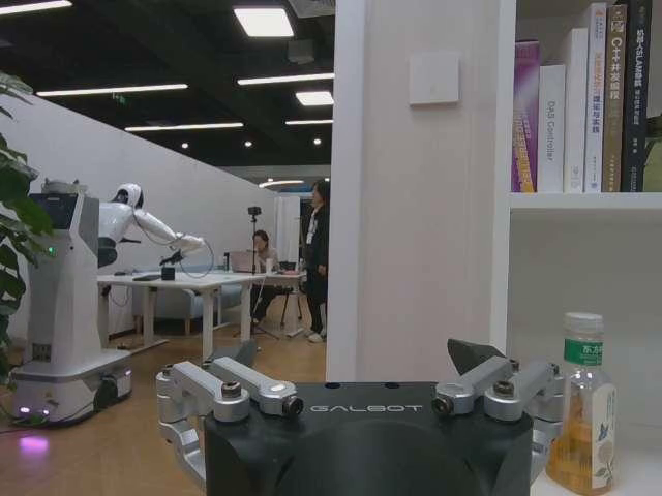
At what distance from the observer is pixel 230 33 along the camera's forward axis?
5555mm

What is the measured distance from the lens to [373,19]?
0.75 meters

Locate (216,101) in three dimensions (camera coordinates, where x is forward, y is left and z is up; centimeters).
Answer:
(690.5, 193.1, 255.8)

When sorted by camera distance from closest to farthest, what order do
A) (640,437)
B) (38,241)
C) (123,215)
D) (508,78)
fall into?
(508,78)
(640,437)
(38,241)
(123,215)

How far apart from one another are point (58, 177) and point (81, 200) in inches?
63.93

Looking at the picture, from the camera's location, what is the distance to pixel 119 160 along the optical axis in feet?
13.62

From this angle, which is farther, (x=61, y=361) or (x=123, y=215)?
(x=123, y=215)

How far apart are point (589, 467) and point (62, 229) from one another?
2457 millimetres

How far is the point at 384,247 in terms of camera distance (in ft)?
2.45

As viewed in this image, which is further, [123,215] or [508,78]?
[123,215]

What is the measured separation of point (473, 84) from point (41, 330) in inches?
96.29

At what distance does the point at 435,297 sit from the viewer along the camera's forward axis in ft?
2.38

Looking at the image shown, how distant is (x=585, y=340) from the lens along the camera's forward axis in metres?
0.47

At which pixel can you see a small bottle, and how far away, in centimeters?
(581, 413), 45.9 centimeters

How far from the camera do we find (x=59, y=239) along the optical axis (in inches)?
85.64

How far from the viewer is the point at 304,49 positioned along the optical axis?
17.938ft

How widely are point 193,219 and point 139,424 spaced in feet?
11.41

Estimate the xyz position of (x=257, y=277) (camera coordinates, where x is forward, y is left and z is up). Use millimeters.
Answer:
(3744, 675, -227)
